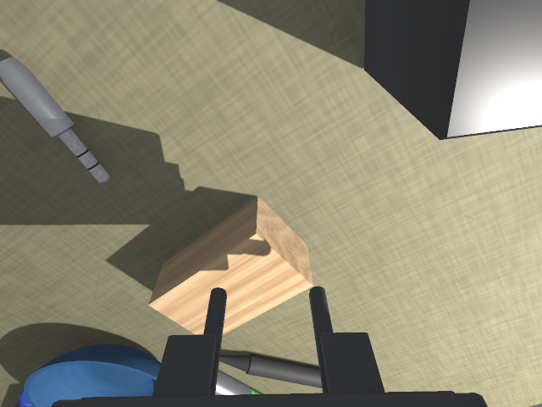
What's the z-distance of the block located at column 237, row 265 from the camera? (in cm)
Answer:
about 16.7 cm
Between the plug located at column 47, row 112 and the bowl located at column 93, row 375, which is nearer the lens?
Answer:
the plug
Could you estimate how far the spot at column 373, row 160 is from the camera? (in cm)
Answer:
about 17.1 cm
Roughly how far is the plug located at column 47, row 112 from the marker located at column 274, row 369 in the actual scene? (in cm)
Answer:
about 23.0 cm
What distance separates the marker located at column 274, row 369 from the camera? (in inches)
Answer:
about 10.2 in
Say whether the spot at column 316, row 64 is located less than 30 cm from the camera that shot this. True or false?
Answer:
true
